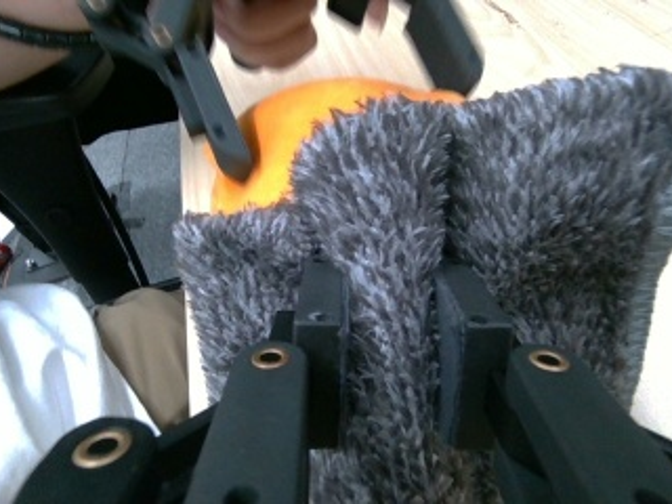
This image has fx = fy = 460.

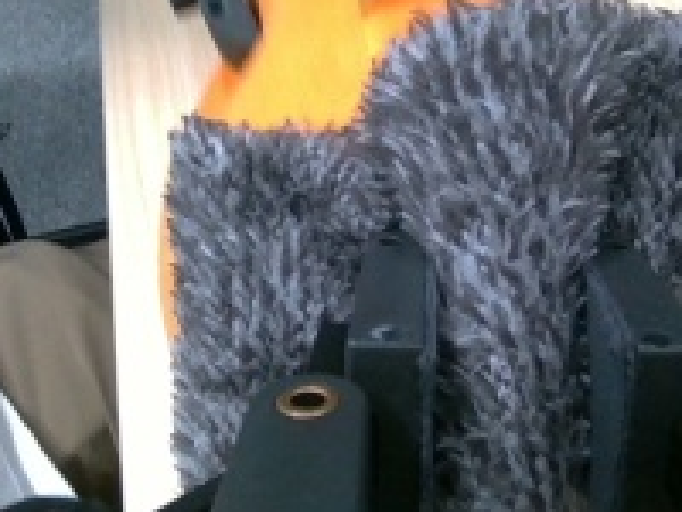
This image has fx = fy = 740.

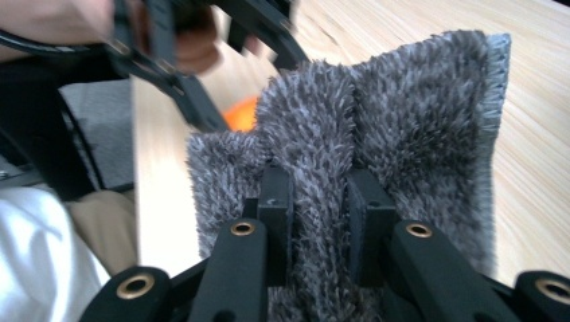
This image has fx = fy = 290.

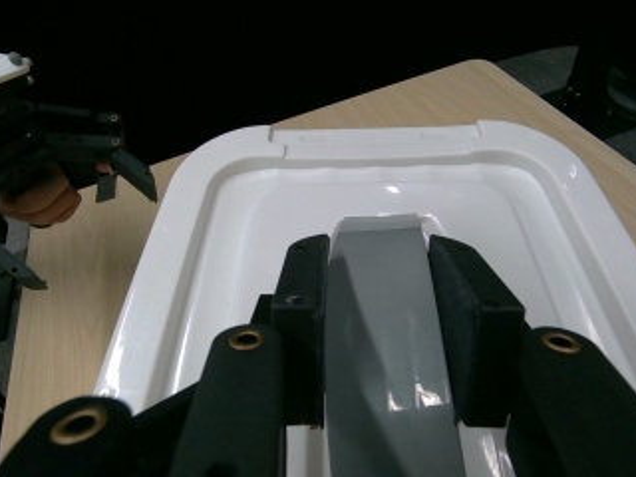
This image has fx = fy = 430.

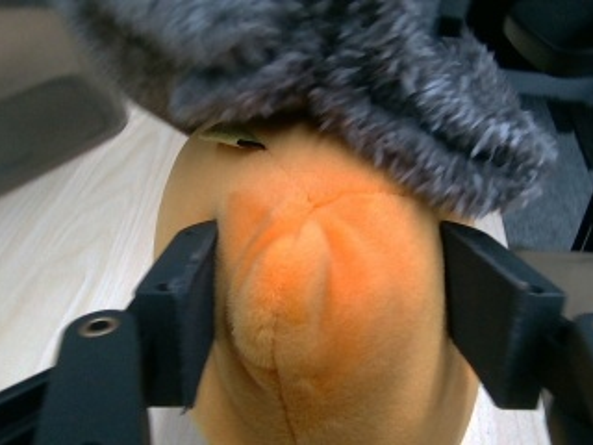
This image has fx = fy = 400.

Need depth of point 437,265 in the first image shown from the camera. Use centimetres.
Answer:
I'd estimate 8.8 cm.
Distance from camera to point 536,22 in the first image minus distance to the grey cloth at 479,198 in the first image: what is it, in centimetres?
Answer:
Just about 24.2 cm.
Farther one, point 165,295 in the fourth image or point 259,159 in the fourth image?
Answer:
Point 259,159 in the fourth image is deeper.
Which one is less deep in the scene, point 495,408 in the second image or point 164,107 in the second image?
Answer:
The closer one is point 495,408 in the second image.
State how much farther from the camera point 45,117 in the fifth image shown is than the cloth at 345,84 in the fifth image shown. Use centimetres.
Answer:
Roughly 23.6 cm farther from the camera.
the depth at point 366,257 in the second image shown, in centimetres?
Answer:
Its depth is about 8.9 cm.
